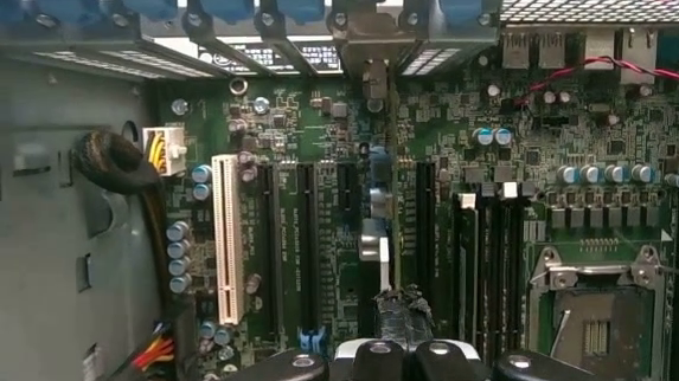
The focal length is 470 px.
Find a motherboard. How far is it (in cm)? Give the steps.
Pixel: (482, 189)
Edge pixels: (166, 193), (677, 217)
Apparent size = √((677 - 166)² + (217 - 193)²) = 512 px
Actual size ≈ 27.5 cm
Distance = focal length × actual size / apparent size = 470 × 27.5 / 512 = 25.2 cm
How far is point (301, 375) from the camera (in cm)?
9.5
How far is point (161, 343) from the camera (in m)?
0.220
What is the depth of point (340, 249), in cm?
24.8
